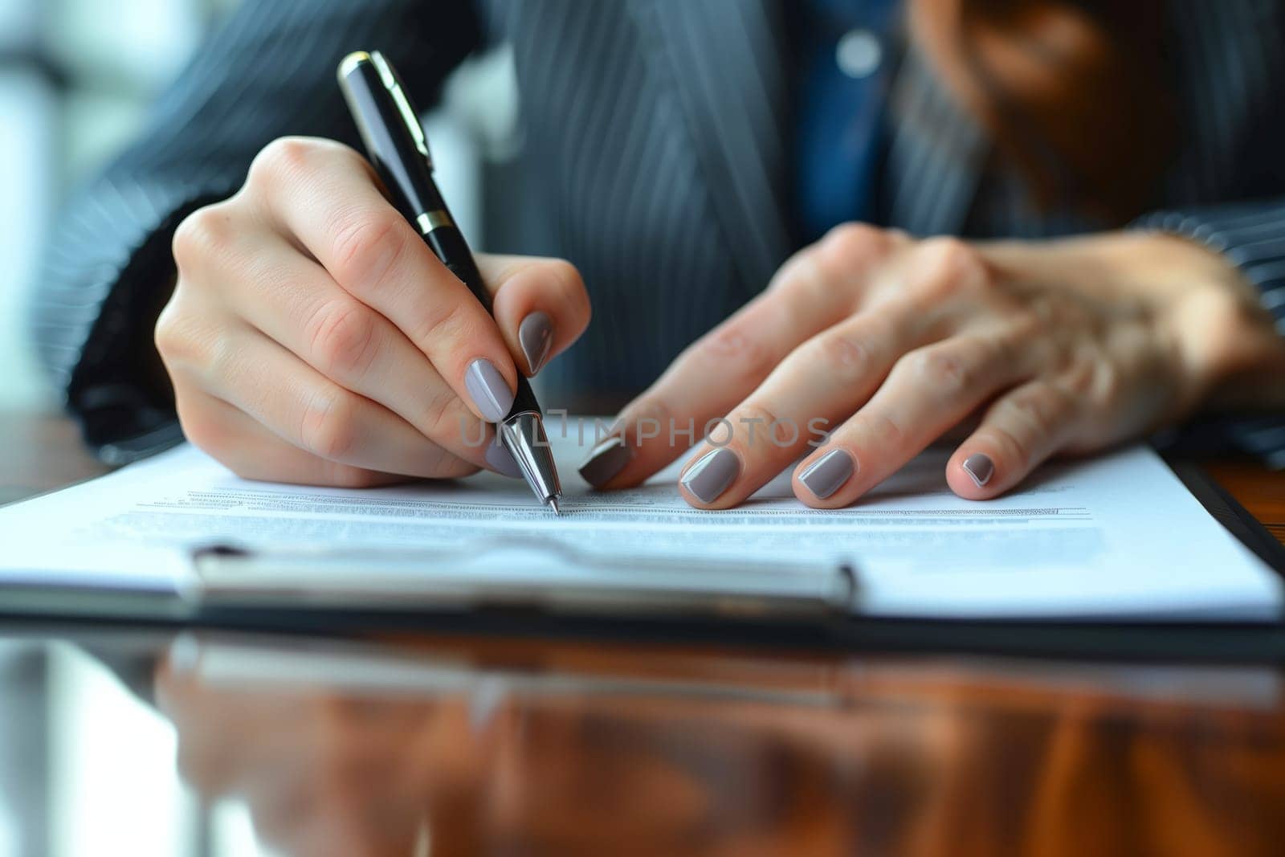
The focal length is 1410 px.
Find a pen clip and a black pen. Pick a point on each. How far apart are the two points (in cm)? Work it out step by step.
Pen clip: pixel (393, 94), depth ~ 38.0 cm
Black pen: pixel (438, 231), depth ~ 36.7 cm
Offset across the image ~ 4.2 cm
Depth offset = 38.0 - 36.7 = 1.3 cm
Total distance = sqrt(offset across the image**2 + depth offset**2) = sqrt(4.2**2 + 1.3**2) = 4.4 cm
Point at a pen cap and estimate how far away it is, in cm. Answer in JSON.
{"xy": [389, 131], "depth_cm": 37.5}
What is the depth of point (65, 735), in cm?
25.5
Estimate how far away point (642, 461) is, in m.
0.382
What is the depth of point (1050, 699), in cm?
26.3
